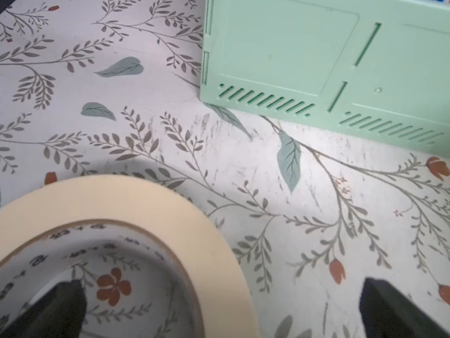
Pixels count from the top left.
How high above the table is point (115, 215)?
0.035 m.
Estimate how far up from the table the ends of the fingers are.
0.044 m.
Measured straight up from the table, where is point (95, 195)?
0.035 m.
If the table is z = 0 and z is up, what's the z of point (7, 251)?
0.034 m.
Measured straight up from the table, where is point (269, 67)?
0.039 m.
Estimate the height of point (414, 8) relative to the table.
0.085 m.
